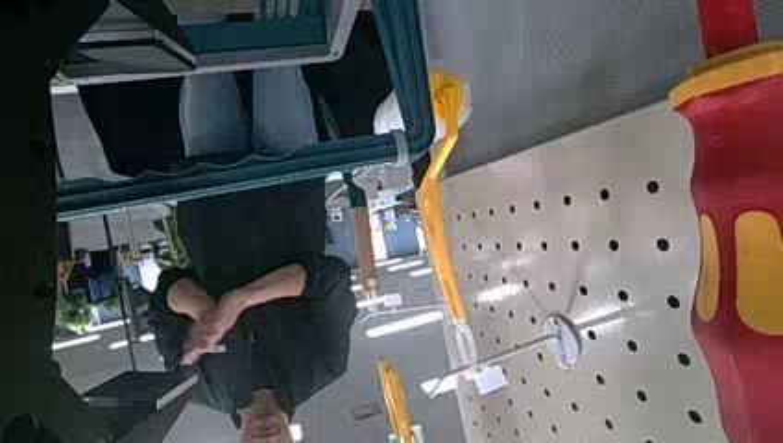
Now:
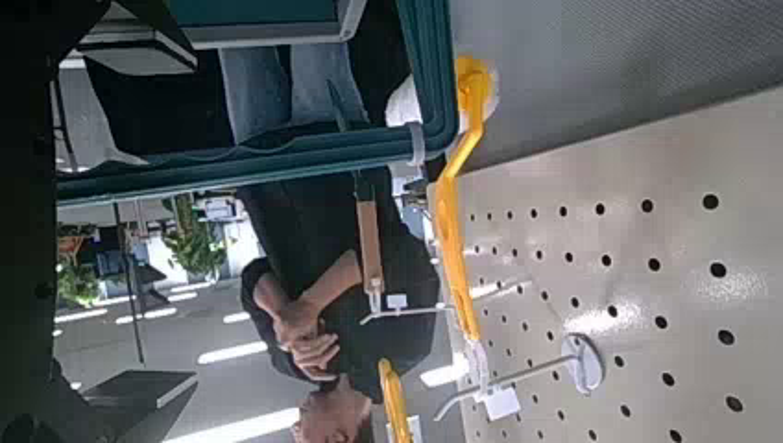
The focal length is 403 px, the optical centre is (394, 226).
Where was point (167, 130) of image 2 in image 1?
[160, 150]
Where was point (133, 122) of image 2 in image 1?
[127, 144]
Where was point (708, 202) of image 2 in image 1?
[651, 187]
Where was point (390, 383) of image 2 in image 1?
[390, 379]
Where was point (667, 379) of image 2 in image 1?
[632, 345]
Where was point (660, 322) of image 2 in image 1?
[622, 295]
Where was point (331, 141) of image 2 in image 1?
[327, 148]
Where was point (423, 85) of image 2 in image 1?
[403, 96]
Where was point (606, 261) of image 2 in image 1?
[575, 246]
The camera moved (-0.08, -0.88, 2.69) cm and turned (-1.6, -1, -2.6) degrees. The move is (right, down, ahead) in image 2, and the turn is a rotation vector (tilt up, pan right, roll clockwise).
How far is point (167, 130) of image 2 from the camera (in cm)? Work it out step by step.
Same point in image 1: (160, 150)
Lens distortion: small
Without the rotation = (160, 150) rotated by (1.6, 1, 2.6) degrees = (172, 129)
Parallax in x = 172 - 167 = 5 px, too small to triangulate
Depth ≈ 127.1 cm
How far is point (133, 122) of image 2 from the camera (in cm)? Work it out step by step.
Same point in image 1: (127, 144)
Lens distortion: small
Without the rotation = (127, 144) rotated by (1.6, 1, 2.6) degrees = (140, 121)
Parallax in x = 140 - 133 = 7 px, too small to triangulate
Depth ≈ 124.2 cm
